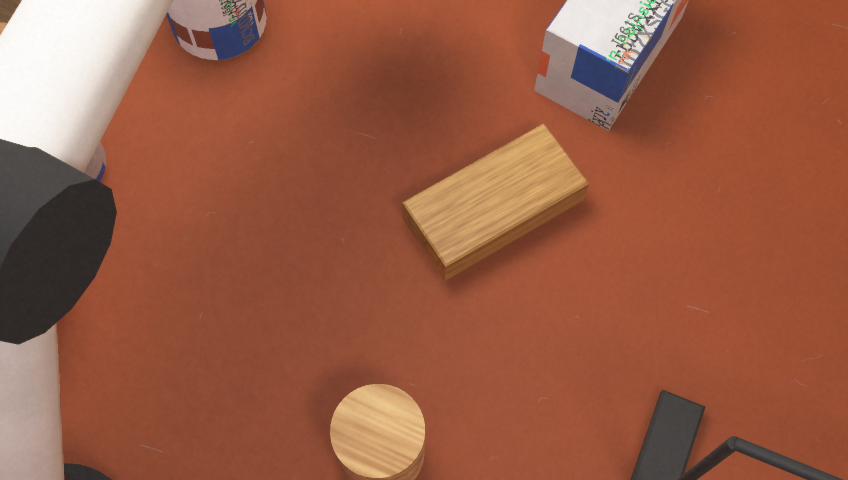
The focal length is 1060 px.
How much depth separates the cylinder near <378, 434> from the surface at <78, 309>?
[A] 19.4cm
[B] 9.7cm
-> B
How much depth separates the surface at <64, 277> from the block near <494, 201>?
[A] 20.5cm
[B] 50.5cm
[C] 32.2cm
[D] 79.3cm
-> C
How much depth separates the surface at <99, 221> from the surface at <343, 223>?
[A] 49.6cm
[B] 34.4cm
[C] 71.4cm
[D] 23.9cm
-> B
